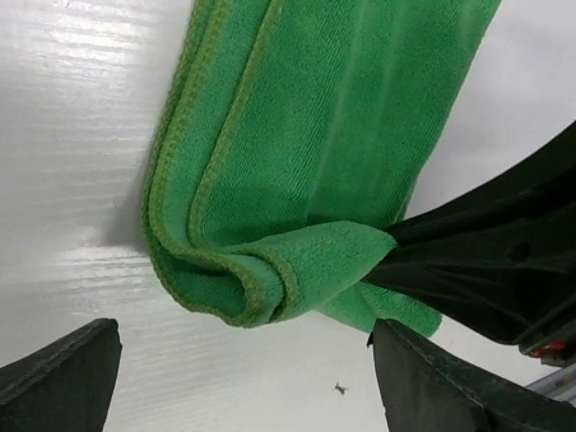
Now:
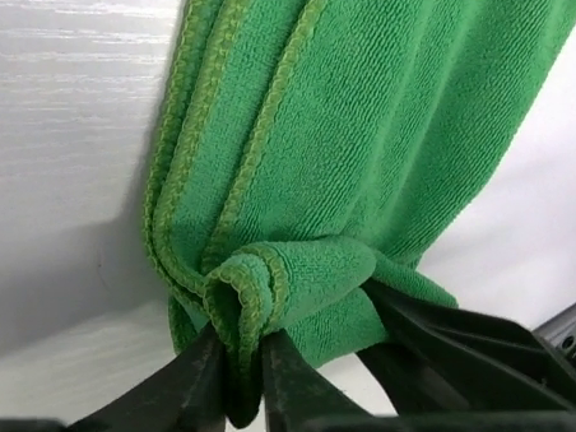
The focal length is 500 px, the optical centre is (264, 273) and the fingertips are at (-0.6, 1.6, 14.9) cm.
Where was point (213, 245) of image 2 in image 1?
[194, 211]
